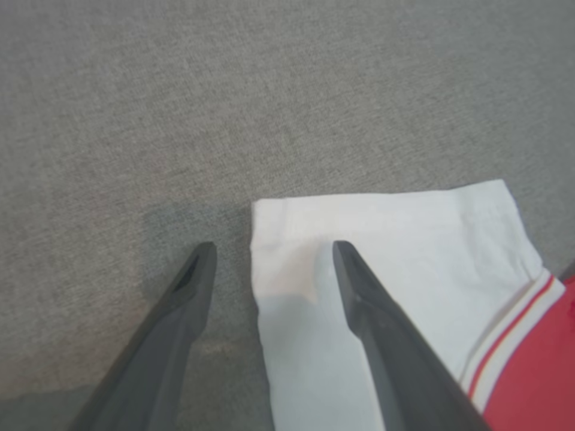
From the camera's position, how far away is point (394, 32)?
15.3cm

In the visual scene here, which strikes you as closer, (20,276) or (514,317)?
(20,276)

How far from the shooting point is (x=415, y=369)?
60 millimetres

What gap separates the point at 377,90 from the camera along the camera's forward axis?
0.462 ft

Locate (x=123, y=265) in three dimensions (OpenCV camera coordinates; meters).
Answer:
(-0.056, 0.017, 0.100)

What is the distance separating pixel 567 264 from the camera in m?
0.155

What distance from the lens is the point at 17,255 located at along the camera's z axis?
9.3cm

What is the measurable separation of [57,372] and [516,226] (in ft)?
0.639

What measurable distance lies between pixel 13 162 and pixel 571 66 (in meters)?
0.311

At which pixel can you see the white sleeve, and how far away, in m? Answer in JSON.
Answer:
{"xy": [395, 251], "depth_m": 0.124}

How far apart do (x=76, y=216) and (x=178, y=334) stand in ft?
0.191

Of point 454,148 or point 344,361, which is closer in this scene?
point 344,361

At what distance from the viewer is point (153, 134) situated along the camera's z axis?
4.37 inches

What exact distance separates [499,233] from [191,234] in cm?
13.6

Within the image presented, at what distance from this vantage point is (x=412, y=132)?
0.460 feet

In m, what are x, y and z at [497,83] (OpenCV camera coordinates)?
(0.118, -0.074, 0.164)

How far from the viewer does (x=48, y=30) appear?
0.363ft

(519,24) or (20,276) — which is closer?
(20,276)
